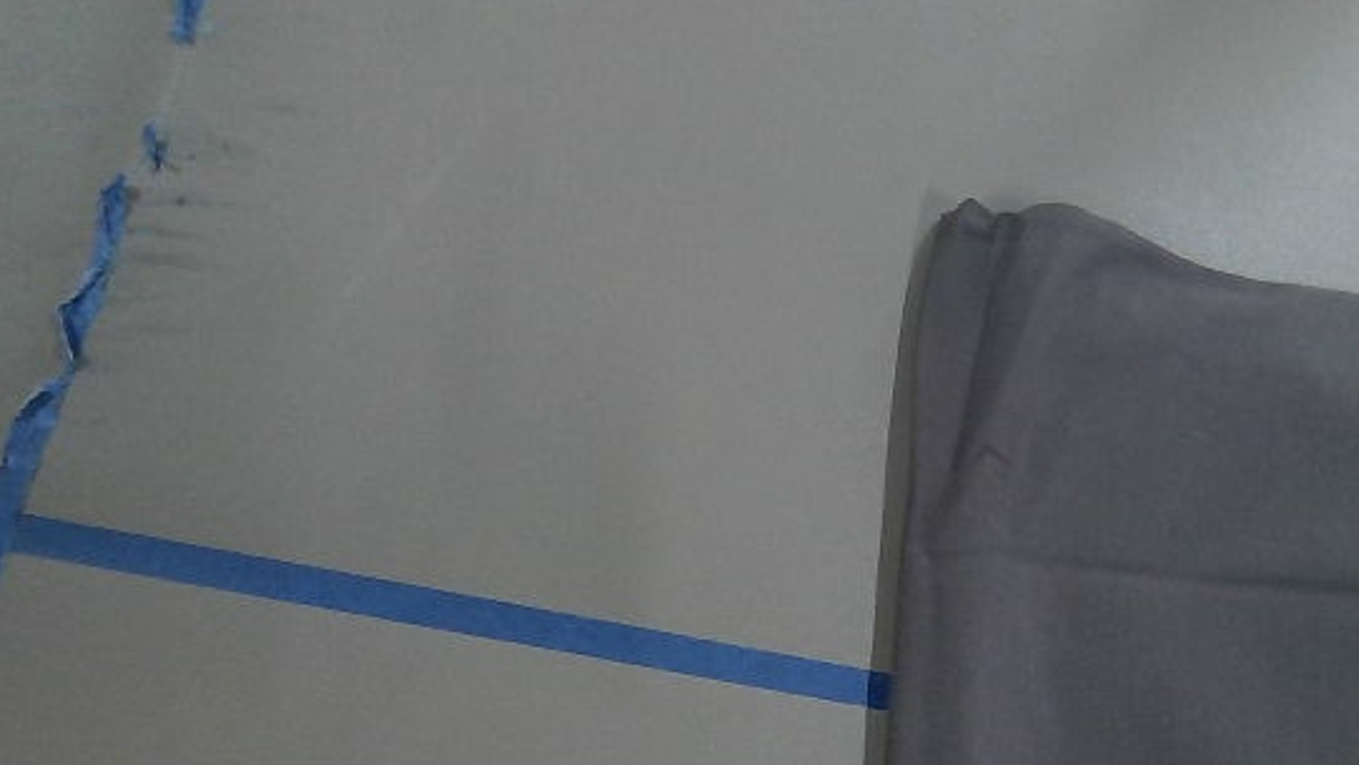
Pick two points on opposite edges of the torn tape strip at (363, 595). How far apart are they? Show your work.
Actual span ~ 22.7 cm
Edges: (15, 532), (888, 691)
Apparent span = sqrt((888 - 15)**2 + (691 - 532)**2) = 887 px
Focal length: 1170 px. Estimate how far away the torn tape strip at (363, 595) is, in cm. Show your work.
Distance = focal length * actual span / apparent span = 1170 * 22.7 / 887 = 29.9 cm
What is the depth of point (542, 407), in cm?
32.2
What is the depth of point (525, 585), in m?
0.31
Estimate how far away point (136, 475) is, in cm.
30.0
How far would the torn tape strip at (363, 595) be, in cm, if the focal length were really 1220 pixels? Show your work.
Distance = focal length * actual span / apparent span = 1220 * 22.7 / 887 = 31.2 cm
